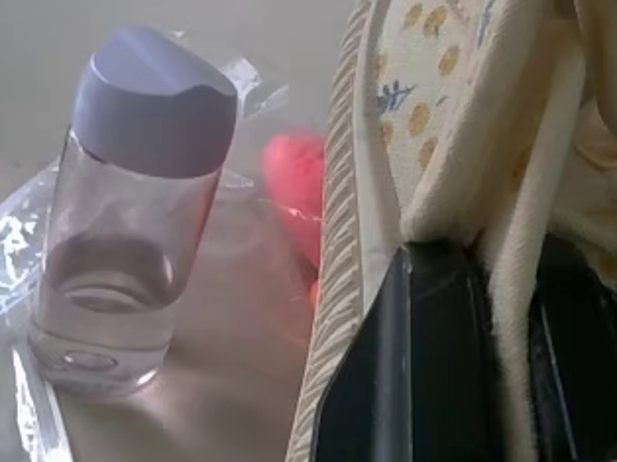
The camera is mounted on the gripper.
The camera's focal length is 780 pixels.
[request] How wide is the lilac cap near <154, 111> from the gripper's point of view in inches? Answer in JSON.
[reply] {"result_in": 2.0}
